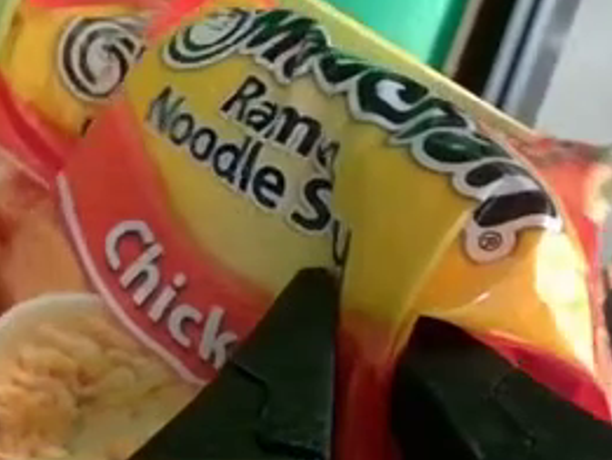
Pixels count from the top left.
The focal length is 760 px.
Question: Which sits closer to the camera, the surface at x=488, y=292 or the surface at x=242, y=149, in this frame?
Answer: surface at x=488, y=292

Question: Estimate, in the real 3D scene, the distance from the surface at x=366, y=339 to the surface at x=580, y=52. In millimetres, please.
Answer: 1936

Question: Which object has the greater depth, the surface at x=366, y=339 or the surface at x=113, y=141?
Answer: surface at x=113, y=141

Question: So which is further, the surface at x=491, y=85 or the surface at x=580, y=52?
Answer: surface at x=580, y=52

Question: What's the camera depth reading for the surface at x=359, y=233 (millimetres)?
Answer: 97

